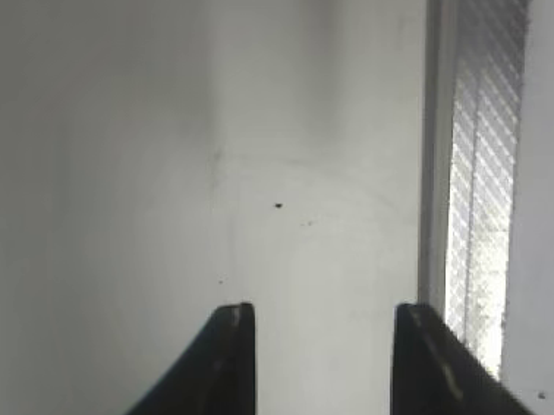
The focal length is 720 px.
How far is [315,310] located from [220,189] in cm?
3.9

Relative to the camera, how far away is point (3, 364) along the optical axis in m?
0.187

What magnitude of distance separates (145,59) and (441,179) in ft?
0.243

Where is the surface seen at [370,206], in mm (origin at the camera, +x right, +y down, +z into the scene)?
(22, 0, 173)

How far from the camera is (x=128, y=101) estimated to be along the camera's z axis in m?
0.165

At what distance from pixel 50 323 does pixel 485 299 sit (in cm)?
10.8

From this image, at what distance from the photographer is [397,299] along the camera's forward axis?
182 millimetres

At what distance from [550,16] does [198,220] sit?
93 mm

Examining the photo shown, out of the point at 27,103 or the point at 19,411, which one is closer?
the point at 27,103

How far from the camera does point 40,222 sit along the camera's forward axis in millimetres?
175

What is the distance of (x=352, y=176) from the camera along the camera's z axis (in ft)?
0.560

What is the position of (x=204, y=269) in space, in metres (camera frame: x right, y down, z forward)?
(-0.018, 0.015, 0.178)

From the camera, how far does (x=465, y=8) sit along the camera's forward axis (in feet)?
0.511

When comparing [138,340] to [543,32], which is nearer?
[543,32]

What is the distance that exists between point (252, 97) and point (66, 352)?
0.081 meters

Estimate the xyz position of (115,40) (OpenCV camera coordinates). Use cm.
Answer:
(-3.6, -3.7, 16.0)

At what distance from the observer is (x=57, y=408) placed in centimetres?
19.2

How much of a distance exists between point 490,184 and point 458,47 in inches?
1.32

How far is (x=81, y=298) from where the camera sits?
0.595 feet

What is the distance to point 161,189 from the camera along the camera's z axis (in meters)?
0.172
